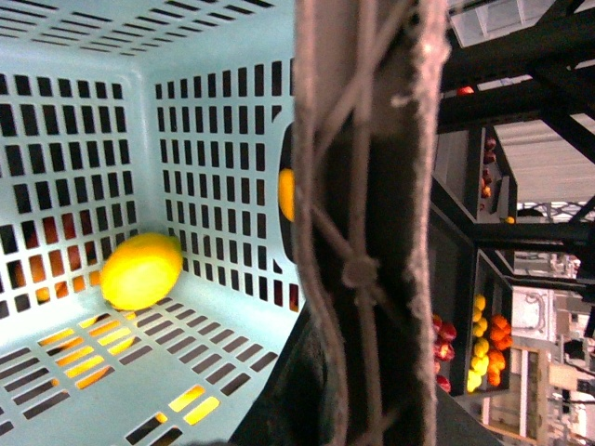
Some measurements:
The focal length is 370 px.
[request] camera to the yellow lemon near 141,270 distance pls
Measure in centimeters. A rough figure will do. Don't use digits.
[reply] Thirty centimetres.
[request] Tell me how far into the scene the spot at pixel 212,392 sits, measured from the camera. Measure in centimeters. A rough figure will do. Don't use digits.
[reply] Twenty-five centimetres.
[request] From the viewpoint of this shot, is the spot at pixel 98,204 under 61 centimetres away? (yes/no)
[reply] Yes.
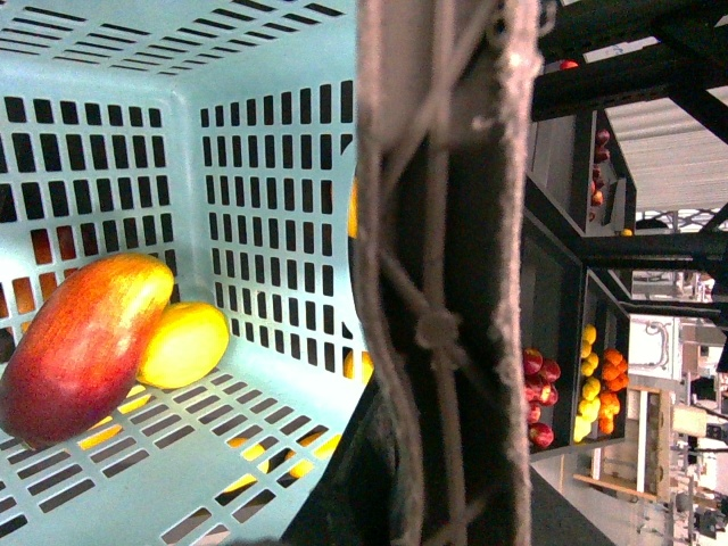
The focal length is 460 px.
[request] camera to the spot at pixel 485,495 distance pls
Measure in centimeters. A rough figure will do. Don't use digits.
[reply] Five centimetres.
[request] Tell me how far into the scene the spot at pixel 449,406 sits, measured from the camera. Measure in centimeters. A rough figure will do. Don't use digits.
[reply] Five centimetres.
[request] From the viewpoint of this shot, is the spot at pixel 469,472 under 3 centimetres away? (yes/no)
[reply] No.
